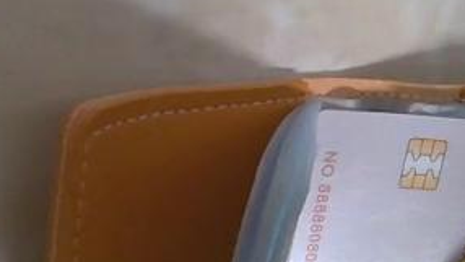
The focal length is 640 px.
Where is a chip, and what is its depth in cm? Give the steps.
Position in the image: (425, 161)
Edge pixels: (417, 190), (428, 139)
Apparent span = √((428 − 417)² + (190 − 139)²) = 52 px
True span ≈ 1.1 cm
Depth = focal length × true span ÷ apparent span = 640 × 1.1 ÷ 52 = 13.5 cm
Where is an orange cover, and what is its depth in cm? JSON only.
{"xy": [130, 244], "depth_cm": 11.0}
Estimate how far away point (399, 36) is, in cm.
13.9
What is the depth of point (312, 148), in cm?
11.9
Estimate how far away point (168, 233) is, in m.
0.114
